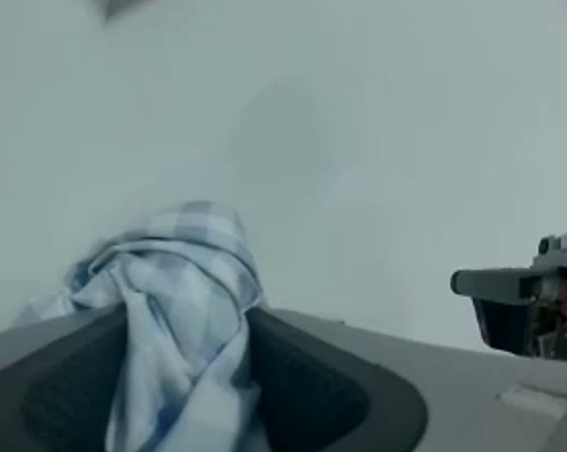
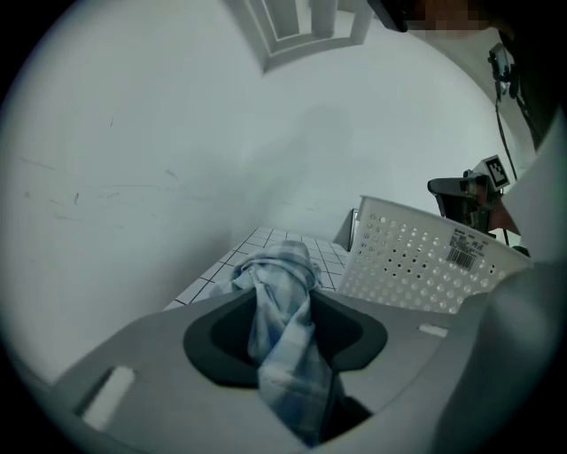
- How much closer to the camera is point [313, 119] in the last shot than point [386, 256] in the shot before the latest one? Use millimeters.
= 263
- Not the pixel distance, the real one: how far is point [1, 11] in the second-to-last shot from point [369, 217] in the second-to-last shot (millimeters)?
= 883
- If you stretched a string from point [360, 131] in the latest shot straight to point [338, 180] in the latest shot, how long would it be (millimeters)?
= 280
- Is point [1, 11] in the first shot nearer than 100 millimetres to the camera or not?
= No.
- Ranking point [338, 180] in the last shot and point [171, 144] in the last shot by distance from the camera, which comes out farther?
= point [338, 180] in the last shot
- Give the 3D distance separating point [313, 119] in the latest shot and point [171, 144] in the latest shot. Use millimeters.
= 601
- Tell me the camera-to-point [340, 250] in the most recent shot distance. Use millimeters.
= 555
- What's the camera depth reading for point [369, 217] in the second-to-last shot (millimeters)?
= 792
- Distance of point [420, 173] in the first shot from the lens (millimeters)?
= 814
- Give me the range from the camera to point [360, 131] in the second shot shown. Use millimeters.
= 520
